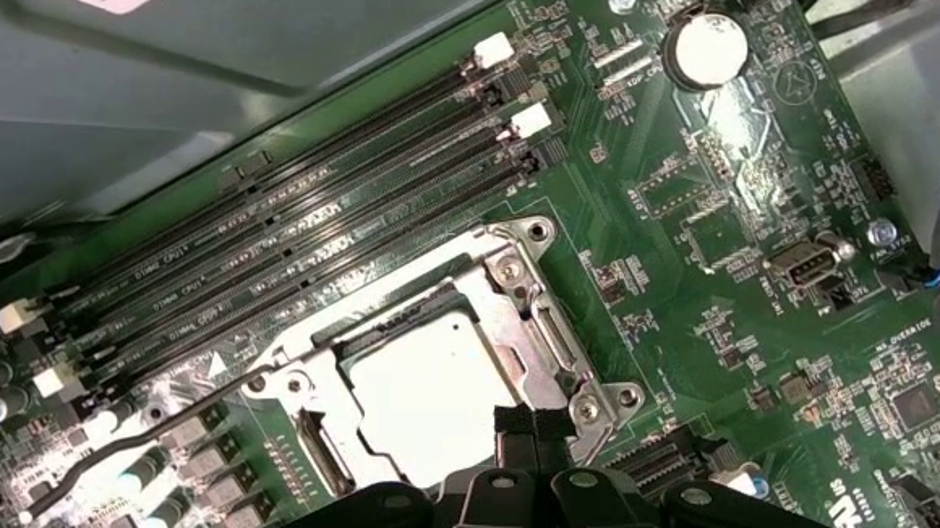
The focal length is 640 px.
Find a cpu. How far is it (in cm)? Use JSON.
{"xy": [422, 392], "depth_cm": 18.1}
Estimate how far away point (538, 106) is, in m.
0.167
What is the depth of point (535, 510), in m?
0.103
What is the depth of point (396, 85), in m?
0.181
